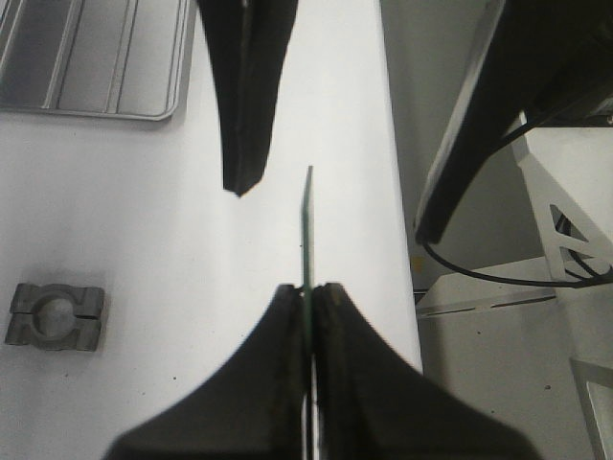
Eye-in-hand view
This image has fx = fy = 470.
- Is the spot at (488, 358) nearer to the point the photo was taken from than the spot at (173, 250)?
- no
- Tell me the distance from the viewpoint to the spot at (276, 94). Reply in plain English.
- Close to 13.3cm.
- Distance, the spot at (62, 158) to the spot at (276, 94)? Reply in plain English.
- About 27.3cm.
